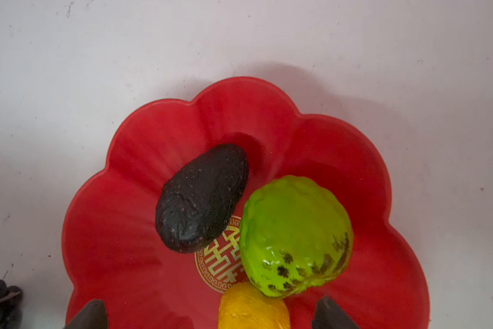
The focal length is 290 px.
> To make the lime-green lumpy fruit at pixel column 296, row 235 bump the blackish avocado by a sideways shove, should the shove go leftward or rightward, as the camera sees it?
leftward
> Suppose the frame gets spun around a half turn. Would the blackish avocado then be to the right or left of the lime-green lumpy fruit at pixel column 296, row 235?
right
